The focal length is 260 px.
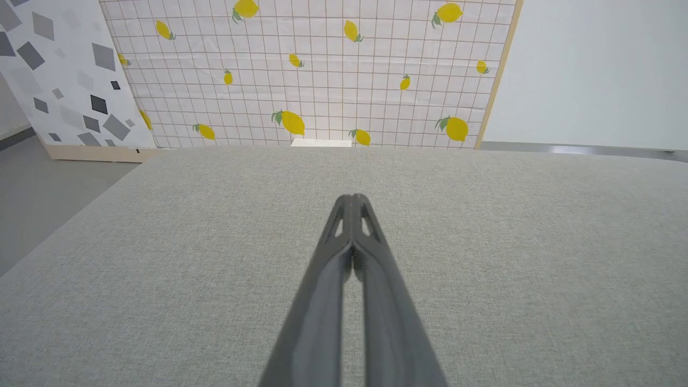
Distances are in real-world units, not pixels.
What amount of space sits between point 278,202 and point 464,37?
78.6 cm

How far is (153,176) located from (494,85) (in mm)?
968

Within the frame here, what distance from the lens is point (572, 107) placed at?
1042mm

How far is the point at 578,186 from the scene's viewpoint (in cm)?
36.5

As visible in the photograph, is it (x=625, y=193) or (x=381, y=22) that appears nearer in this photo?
(x=625, y=193)

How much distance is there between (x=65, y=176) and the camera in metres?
1.048

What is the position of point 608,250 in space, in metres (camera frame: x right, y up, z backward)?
(0.283, -0.070, -0.268)

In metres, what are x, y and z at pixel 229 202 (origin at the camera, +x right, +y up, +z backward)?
(-0.147, -0.024, -0.346)

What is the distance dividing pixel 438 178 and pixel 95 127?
1319 mm

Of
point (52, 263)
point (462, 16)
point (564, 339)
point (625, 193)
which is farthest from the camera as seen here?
point (462, 16)

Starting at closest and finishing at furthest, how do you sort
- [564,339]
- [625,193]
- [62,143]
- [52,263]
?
[564,339] → [52,263] → [625,193] → [62,143]

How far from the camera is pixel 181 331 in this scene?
212mm

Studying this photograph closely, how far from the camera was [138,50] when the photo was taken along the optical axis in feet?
2.803

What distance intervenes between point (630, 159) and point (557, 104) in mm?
719

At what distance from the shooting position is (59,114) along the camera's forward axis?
997 millimetres

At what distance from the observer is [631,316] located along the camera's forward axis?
0.692 feet

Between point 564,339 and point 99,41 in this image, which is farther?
point 99,41

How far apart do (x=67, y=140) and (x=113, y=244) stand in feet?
3.990

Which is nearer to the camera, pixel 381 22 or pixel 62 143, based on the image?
pixel 381 22

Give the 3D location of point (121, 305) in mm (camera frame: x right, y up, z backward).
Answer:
(-198, -109, -230)

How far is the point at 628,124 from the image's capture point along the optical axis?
106.3 centimetres

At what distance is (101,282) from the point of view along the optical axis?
249 millimetres

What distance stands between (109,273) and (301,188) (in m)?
0.226
